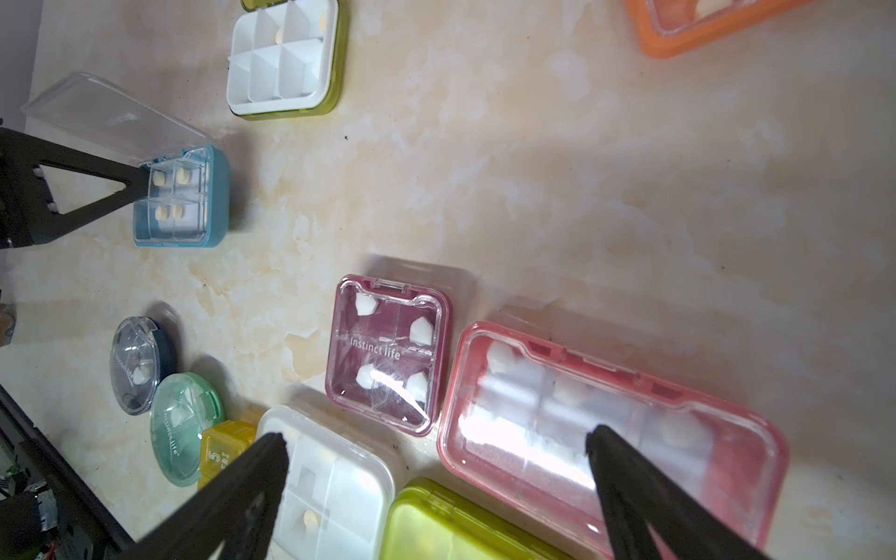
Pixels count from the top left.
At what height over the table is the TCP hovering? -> The tips are 7.2 cm up.
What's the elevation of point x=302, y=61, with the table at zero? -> It's 1.5 cm up.
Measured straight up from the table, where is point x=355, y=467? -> It's 1.8 cm up.
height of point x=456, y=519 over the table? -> It's 1.7 cm up.
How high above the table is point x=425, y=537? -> Its height is 2.1 cm.
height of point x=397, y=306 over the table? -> It's 1.7 cm up.
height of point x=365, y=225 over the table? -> It's 0.0 cm up.
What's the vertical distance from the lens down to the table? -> It's 16.2 cm up.
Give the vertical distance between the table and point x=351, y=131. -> Its height is 0.0 cm.
